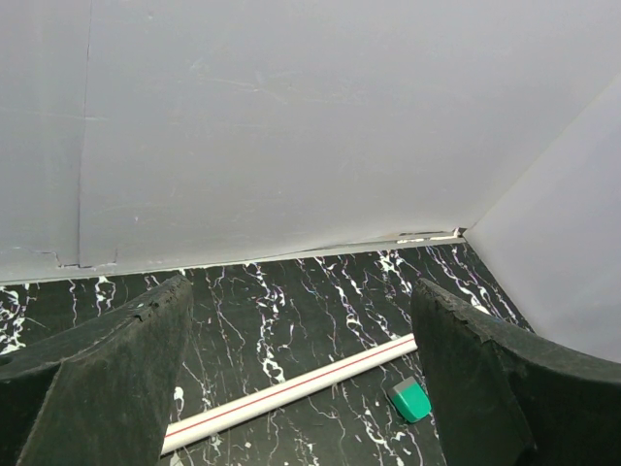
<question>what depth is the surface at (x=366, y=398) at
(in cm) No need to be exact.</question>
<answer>roughly 56 centimetres</answer>
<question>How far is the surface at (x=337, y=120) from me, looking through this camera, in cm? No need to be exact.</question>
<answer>roughly 54 centimetres</answer>
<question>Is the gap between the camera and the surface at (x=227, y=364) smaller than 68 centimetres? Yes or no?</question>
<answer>yes</answer>
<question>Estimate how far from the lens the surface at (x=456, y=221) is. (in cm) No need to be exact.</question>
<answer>roughly 89 centimetres</answer>
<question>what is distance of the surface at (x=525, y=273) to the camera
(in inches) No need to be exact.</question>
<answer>roughly 33 inches</answer>
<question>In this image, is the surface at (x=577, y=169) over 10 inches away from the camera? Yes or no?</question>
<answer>yes</answer>
